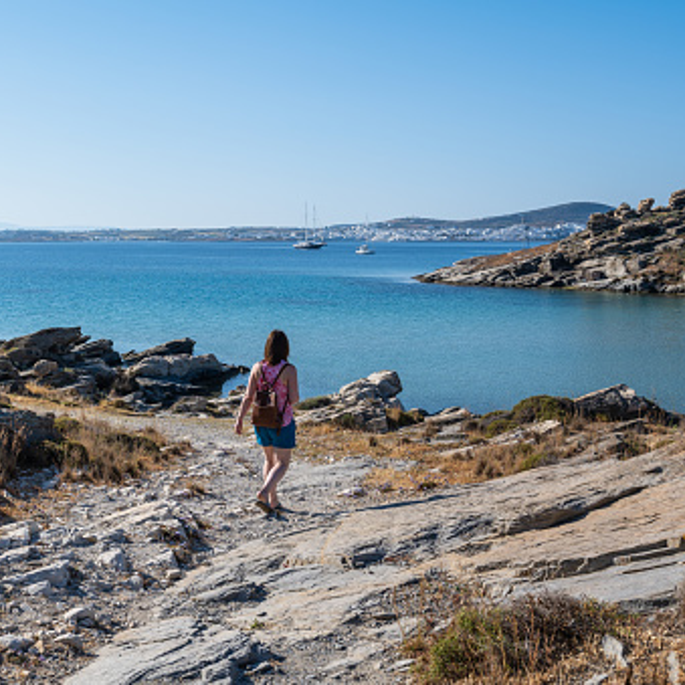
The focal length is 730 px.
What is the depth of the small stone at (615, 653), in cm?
464.5
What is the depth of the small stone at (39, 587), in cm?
675.4
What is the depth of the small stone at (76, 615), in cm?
633.0
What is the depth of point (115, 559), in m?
7.783
